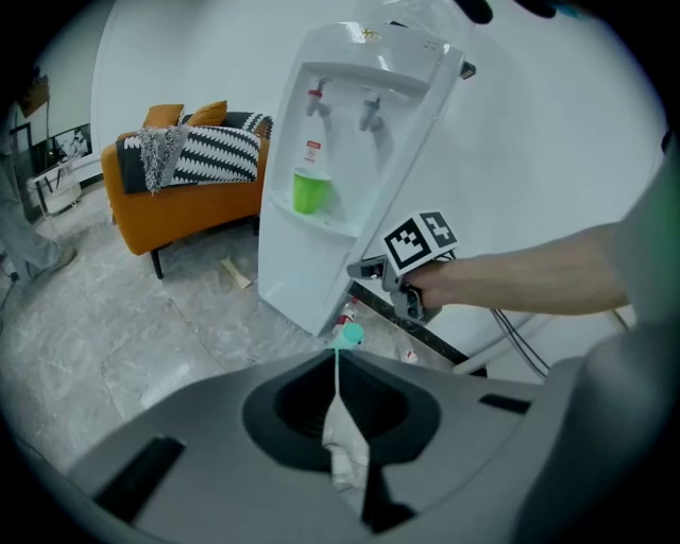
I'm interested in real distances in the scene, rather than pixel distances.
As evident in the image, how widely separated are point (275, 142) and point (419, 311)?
1.443 ft

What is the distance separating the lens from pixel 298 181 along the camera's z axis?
261 millimetres

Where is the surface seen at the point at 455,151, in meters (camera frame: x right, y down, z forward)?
(0.358, -0.369, 0.357)

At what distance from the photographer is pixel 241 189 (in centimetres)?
61.7

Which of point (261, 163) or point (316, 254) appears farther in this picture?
point (261, 163)

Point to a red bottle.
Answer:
(345, 316)

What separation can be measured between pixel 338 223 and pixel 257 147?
584 millimetres

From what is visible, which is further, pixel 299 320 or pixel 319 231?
pixel 299 320

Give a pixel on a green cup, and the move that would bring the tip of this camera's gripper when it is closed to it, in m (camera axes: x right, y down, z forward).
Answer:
[310, 192], offset (-0.059, -0.200, 0.167)

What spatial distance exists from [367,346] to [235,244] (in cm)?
85.6

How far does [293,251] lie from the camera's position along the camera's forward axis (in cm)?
41.6

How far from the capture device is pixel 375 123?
21.8 cm

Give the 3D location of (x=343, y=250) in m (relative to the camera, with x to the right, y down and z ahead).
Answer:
(0.012, -0.047, 0.346)

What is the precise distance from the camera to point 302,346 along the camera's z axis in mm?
557

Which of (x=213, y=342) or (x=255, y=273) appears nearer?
(x=213, y=342)

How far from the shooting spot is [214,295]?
55.8 cm

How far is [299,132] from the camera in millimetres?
274

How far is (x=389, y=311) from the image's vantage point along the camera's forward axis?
768mm

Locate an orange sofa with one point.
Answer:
(189,210)

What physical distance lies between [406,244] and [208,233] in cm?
105.8

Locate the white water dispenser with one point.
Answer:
(340, 158)
